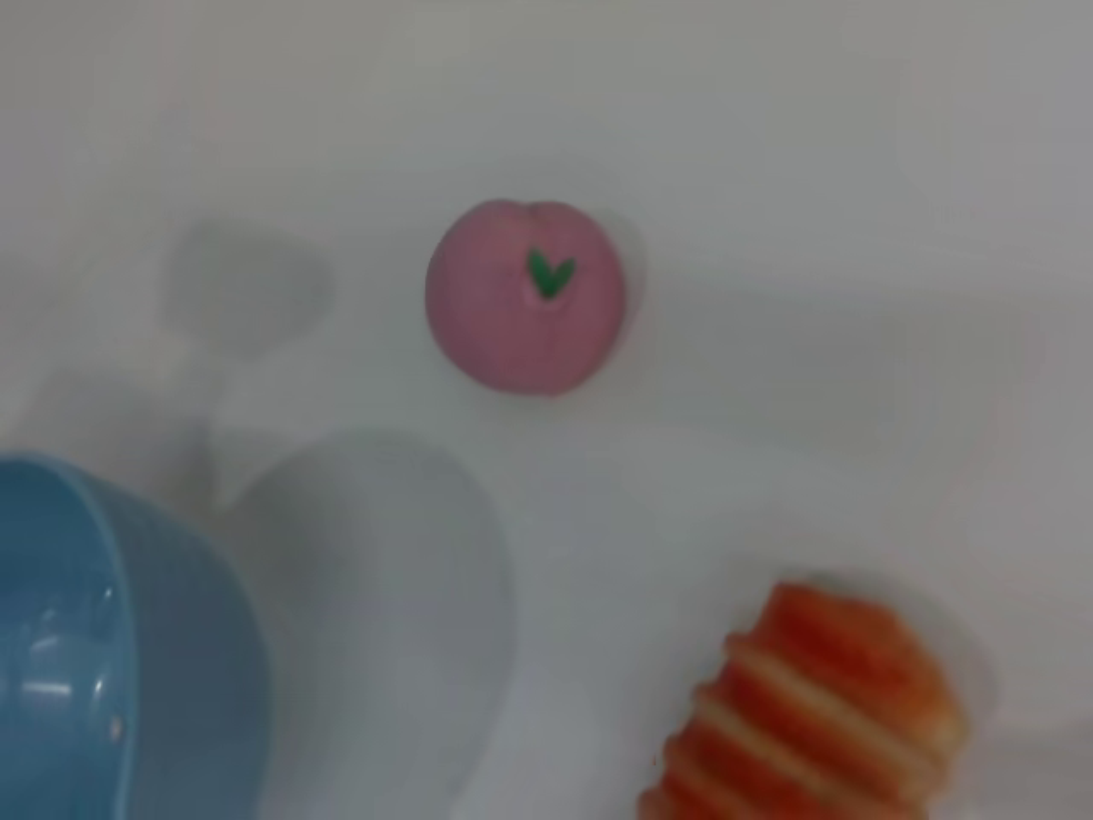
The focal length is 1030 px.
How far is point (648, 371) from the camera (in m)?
0.33
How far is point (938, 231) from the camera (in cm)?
30.4
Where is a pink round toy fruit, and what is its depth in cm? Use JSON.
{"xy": [525, 289], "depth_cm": 30.6}
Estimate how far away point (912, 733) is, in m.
0.24
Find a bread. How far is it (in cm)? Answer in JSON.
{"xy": [829, 718], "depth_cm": 24.4}
